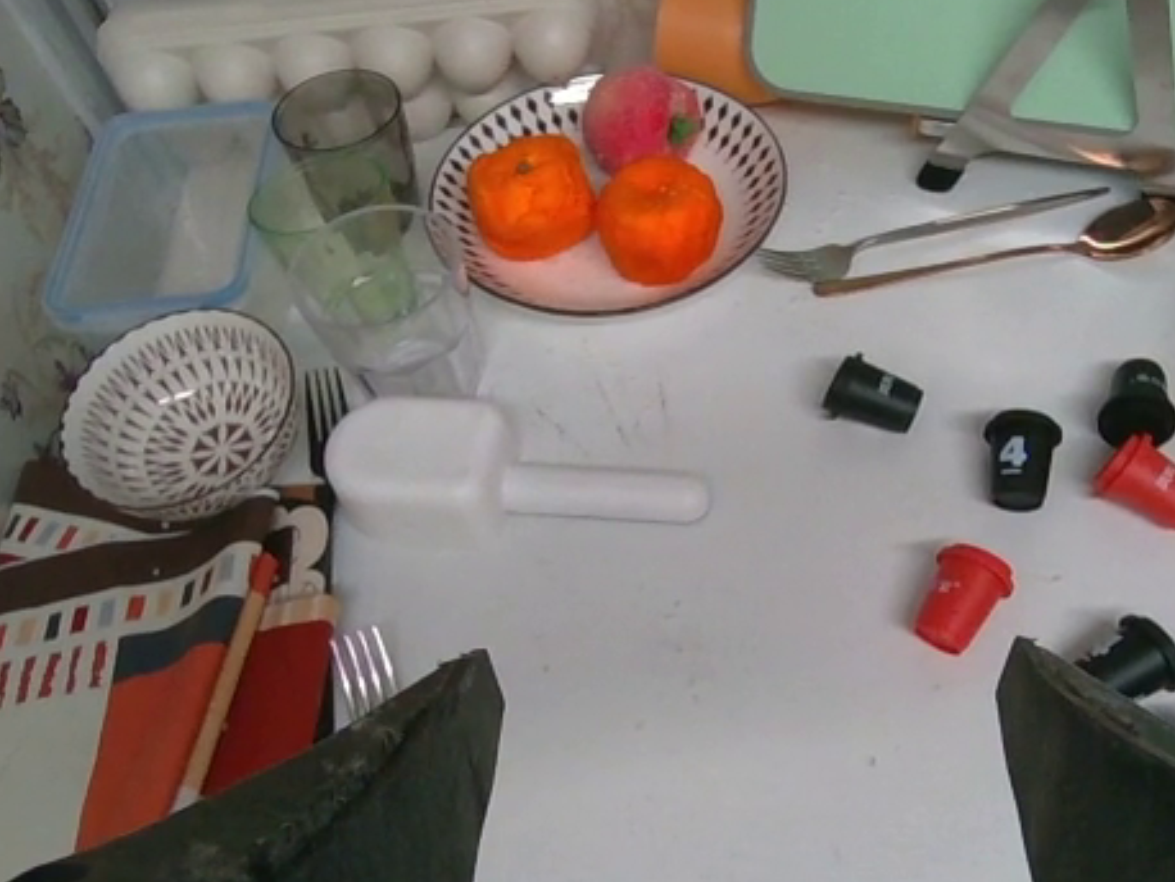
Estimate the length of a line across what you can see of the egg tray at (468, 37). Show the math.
True size ≈ 28.5 cm
Edge pixels: (114, 84), (591, 39)
Apparent size = √((591 - 114)² + (84 - 39)²) = 479 px
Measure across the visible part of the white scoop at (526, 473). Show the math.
True size ≈ 16.9 cm
Edge pixels: (329, 473), (683, 473)
Apparent size = 683 - 329 = 354 px
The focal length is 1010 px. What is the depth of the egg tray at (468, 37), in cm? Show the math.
Distance from the camera = focal length × true size / apparent size = 1010 × 28.5 / 479 = 60.1 cm
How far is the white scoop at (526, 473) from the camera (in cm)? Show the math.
Distance from the camera = focal length × true size / apparent size = 1010 × 16.9 / 354 = 48.2 cm
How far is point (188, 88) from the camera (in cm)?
59.6
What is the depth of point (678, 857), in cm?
41.0
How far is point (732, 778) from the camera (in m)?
0.43
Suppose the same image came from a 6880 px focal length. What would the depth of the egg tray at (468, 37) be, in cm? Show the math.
Distance from the camera = focal length × true size / apparent size = 6880 × 28.5 / 479 = 409.4 cm
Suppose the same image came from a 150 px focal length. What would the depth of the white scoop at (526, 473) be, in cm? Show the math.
Distance from the camera = focal length × true size / apparent size = 150 × 16.9 / 354 = 7.2 cm
